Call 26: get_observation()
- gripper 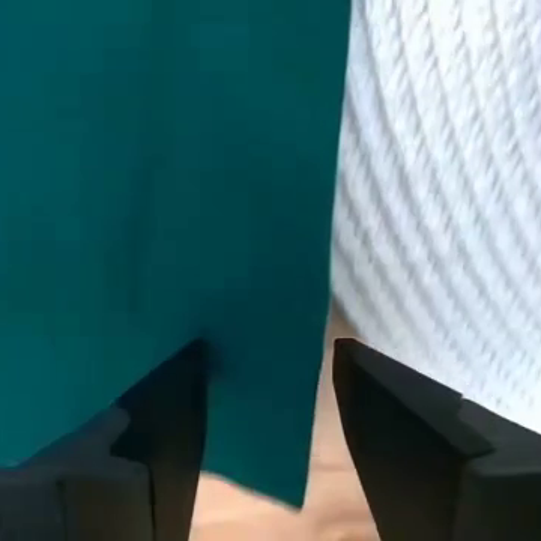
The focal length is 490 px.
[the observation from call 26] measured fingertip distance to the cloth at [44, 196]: 0.062 metres
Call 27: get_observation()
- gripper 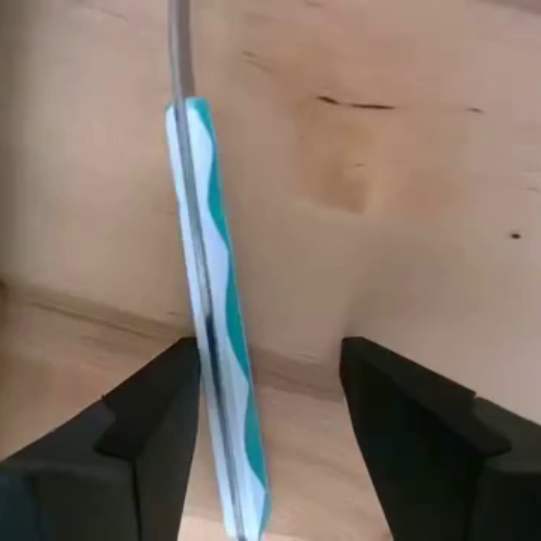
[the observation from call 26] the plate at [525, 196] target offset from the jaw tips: Right 0.050 metres, up 0.037 metres, forward 0.000 metres
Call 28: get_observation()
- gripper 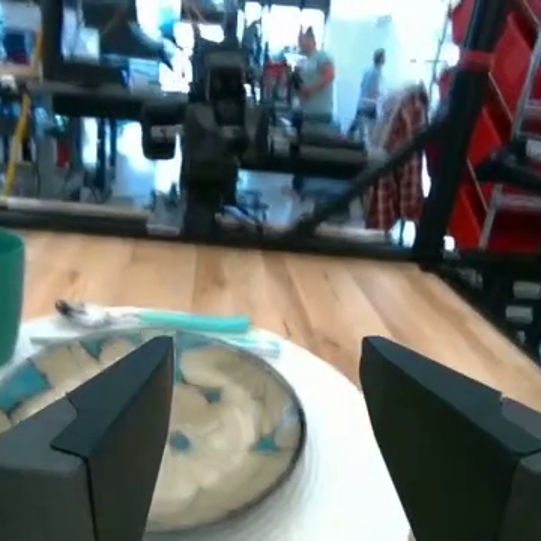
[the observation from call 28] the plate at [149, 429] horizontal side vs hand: Left
